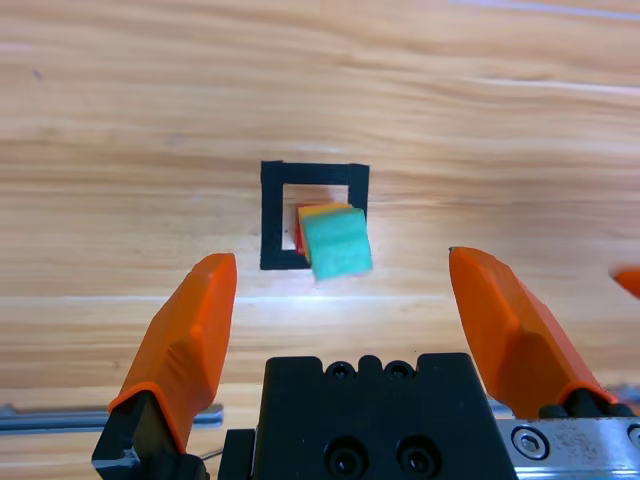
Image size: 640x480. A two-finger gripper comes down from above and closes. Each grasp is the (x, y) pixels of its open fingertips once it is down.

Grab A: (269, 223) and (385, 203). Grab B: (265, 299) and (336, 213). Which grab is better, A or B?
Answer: A

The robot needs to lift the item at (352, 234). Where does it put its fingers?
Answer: [[290, 246], [373, 231]]

